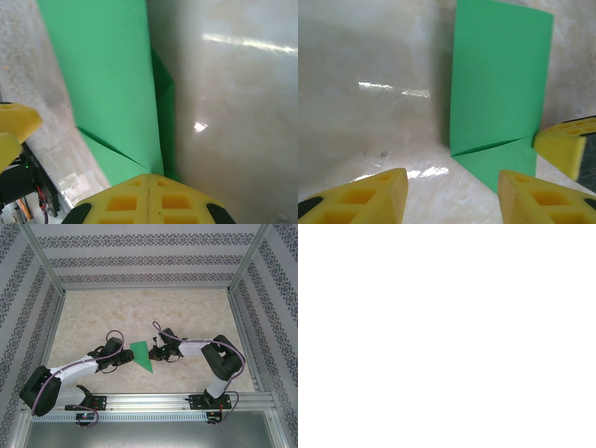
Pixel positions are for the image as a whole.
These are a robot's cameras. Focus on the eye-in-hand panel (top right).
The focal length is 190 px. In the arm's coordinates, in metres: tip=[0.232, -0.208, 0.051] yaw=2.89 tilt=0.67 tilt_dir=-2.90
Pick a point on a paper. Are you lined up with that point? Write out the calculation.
Paper: at (499, 76)
Where the gripper would land, going straight down: (418, 152)
Offset right in the picture ≈ 0.062 m
Offset up in the picture ≈ 0.049 m
Picture right, in the arm's axes = (cos(yaw), sin(yaw)) = (cos(2.89), sin(2.89)) = (-0.969, 0.249)
Picture up, in the arm's axes = (-sin(yaw), cos(yaw)) = (-0.249, -0.969)
Move = offset right × picture right + offset up × picture up = 0.062 × (-0.969, 0.249) + 0.049 × (-0.249, -0.969) = (-0.072, -0.032) m
New position = tip + move = (0.232, -0.208) + (-0.072, -0.032) = (0.160, -0.240) m
Distance to move = √((-0.072)² + (-0.032)²) = 0.079 m
Lined up (within 0.02 m)? 0.079 ≥ 0.02, so no
